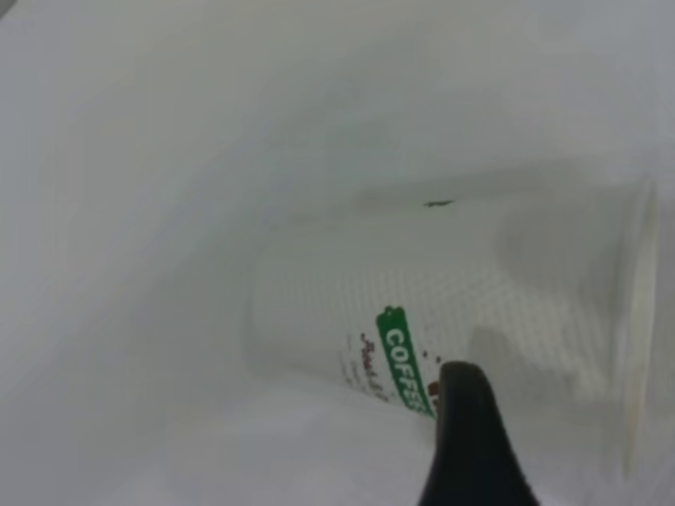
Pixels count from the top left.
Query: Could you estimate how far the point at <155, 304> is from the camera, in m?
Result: 0.318 m
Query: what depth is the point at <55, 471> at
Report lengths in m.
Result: 0.337 m
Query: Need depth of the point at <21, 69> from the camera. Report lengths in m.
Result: 0.352 m
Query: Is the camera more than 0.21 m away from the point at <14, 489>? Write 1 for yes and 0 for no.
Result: 1
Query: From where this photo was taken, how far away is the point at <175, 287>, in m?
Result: 0.314 m
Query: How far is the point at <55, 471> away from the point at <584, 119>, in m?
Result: 0.304 m
